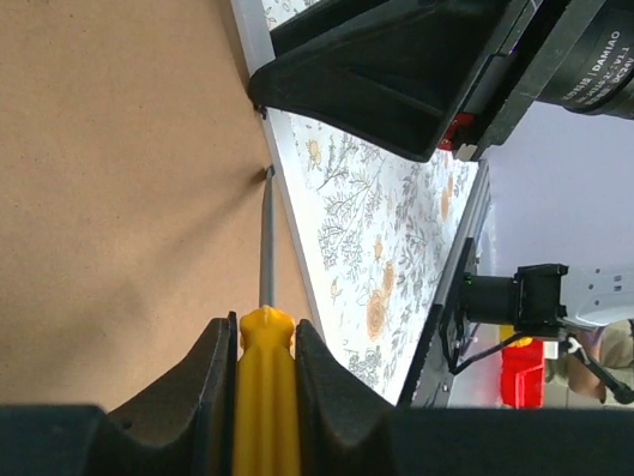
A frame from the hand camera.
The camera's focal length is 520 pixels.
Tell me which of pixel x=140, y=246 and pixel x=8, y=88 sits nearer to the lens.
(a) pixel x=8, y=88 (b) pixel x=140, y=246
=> (a) pixel x=8, y=88
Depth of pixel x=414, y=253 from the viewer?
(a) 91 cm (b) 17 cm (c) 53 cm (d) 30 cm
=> (c) 53 cm
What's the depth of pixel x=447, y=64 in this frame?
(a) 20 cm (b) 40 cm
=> (a) 20 cm
